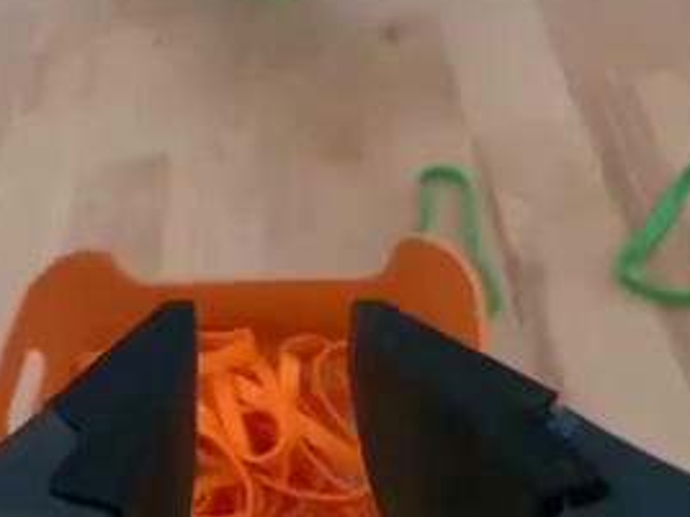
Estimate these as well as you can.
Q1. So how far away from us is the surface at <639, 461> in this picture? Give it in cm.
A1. About 7.1 centimetres.

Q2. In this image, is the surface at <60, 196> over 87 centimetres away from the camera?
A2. no

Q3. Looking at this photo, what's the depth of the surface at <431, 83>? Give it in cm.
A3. Estimated at 40.6 centimetres.

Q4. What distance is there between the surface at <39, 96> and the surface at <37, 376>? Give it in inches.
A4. Around 8.1 inches.

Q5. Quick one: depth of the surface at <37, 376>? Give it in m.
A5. The surface at <37, 376> sits about 0.295 metres away.

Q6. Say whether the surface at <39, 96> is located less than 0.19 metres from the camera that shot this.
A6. no

